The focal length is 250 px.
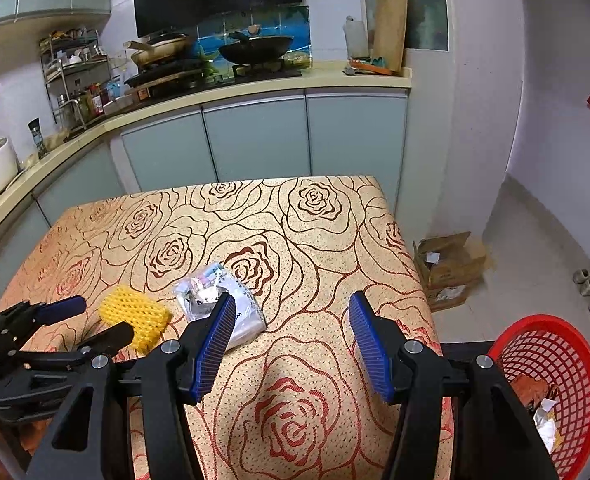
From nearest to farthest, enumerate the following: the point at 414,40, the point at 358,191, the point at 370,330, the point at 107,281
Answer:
the point at 370,330, the point at 107,281, the point at 358,191, the point at 414,40

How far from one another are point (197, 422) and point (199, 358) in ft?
0.369

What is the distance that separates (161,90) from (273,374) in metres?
1.156

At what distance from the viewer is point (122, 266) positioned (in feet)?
0.845

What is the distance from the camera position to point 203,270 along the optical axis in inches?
8.50

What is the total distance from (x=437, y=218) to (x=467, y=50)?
58.3cm

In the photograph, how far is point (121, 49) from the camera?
869 millimetres

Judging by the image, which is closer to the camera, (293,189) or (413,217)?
(293,189)

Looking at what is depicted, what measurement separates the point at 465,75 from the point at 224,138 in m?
0.817

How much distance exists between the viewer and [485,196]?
0.736 m

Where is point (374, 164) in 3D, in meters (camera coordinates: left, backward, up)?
(-0.316, -0.940, 0.298)

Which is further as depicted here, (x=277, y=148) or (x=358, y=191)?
(x=277, y=148)

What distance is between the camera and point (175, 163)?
877mm

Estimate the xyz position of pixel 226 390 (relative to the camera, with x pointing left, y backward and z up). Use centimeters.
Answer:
(4.9, -15.4, -10.8)

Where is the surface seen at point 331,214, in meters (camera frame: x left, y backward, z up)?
(-0.044, -0.301, 0.030)

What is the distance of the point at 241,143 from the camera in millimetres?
855

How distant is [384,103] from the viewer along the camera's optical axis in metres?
0.776

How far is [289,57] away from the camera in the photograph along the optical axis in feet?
3.510

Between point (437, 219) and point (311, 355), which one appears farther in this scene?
point (437, 219)

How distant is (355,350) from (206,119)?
0.869 meters

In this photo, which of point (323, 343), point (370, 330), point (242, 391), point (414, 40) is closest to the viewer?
point (370, 330)

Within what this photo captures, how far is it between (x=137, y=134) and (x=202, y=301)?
908 millimetres

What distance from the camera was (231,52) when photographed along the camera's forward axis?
777mm
